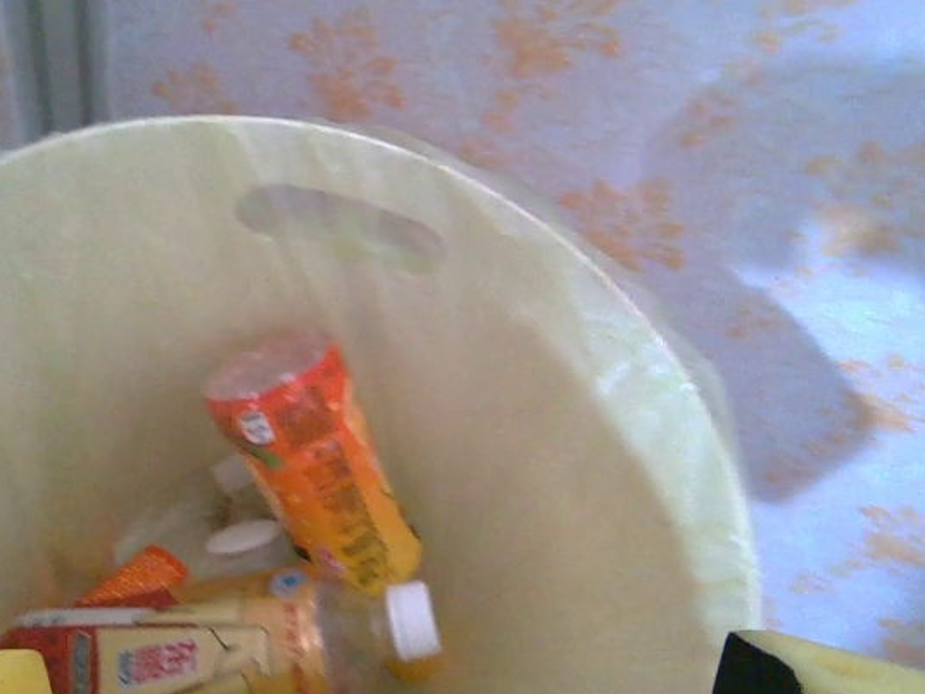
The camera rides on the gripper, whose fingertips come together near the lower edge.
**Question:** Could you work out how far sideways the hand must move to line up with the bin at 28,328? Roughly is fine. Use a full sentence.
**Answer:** For the fingers to line up with the bin, the hand should shift 12 centimeters to the left.

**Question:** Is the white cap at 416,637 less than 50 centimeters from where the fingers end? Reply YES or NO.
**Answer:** YES

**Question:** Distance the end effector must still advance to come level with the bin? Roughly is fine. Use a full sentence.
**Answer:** The remaining forward travel before the fingers are even with the bin is 15 centimeters.

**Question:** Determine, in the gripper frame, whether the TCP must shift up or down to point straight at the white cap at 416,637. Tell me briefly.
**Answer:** Move down.

